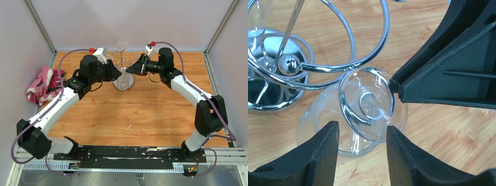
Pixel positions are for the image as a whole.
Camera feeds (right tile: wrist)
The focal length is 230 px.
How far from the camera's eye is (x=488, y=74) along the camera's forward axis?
17.0cm

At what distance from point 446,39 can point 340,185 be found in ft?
1.02

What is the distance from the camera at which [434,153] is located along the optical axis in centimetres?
52.9

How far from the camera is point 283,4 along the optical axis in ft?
1.38

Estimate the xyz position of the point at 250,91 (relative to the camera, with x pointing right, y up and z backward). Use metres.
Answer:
(-0.189, 0.003, -0.341)

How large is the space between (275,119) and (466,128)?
1.588ft

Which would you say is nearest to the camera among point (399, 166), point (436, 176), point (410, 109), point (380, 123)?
point (436, 176)

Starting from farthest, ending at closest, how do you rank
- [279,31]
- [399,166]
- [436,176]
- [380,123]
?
[279,31] > [380,123] > [399,166] > [436,176]

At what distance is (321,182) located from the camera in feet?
0.29

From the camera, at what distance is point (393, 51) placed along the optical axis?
21.27 inches

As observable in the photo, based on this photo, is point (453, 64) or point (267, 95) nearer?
point (453, 64)

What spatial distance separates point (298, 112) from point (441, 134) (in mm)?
348

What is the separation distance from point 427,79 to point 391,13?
0.45m

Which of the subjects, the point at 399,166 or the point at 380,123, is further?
the point at 380,123

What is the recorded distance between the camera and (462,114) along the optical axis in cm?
61.4

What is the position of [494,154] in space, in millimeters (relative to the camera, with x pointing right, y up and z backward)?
(349, -175, -647)

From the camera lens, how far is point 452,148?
22.17 inches

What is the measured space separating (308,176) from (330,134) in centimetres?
4.7

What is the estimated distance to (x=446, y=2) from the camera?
0.71 m

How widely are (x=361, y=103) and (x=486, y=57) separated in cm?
10.1

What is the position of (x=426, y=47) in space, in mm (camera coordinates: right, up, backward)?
(44, 37, -187)

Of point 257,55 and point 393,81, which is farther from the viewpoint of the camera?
point 257,55

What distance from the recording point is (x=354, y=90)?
15.7 centimetres
